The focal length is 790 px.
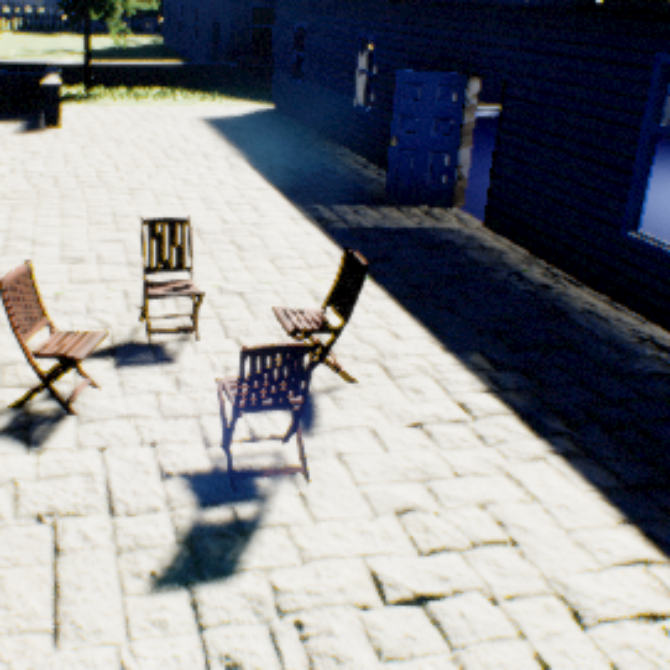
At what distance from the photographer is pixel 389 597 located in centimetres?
490

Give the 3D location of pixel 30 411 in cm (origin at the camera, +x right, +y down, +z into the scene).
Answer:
(-254, 62, 639)

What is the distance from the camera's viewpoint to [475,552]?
17.6 ft

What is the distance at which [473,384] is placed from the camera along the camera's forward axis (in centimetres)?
755

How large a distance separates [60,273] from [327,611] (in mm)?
6135

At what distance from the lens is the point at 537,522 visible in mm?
5715

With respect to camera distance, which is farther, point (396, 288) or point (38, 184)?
point (38, 184)

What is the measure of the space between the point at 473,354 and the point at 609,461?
1939 millimetres

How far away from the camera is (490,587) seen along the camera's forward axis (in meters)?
5.07

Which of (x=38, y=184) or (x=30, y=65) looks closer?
(x=38, y=184)

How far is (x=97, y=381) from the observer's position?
22.8 ft

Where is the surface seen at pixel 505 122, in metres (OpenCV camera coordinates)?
(2.44, -3.14, 11.69)

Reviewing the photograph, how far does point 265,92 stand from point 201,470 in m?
23.0

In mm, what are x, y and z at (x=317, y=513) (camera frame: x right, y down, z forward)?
(-147, 1196, 5558)

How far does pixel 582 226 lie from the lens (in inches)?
405

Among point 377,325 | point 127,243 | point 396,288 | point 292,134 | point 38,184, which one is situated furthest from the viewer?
point 292,134

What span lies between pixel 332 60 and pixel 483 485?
14.5 m

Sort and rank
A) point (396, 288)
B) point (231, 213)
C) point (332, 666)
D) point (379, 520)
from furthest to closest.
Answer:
point (231, 213) → point (396, 288) → point (379, 520) → point (332, 666)

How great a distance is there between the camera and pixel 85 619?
4.45m

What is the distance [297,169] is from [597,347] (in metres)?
8.57

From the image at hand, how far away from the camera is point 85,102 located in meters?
22.4

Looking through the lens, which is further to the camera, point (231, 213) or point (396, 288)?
point (231, 213)

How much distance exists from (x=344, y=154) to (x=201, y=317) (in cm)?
977
